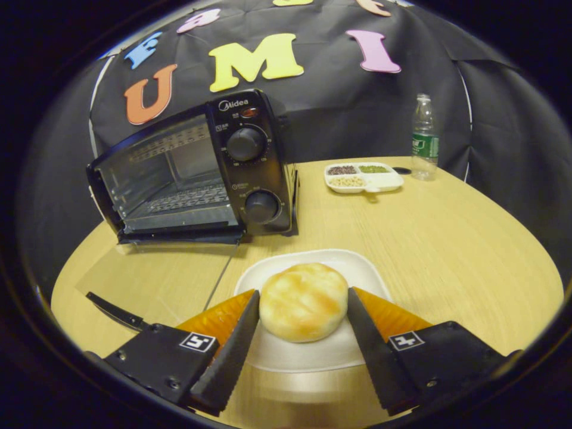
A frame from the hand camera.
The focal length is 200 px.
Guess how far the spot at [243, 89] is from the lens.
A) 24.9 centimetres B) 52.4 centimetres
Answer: B)
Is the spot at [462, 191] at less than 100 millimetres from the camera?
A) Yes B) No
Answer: B)
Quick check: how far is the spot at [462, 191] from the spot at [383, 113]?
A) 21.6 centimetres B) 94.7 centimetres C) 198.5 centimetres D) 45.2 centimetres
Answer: D)
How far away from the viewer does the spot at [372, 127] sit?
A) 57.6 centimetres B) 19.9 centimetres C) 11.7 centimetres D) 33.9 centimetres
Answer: A)
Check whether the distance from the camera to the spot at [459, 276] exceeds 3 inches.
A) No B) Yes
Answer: B)
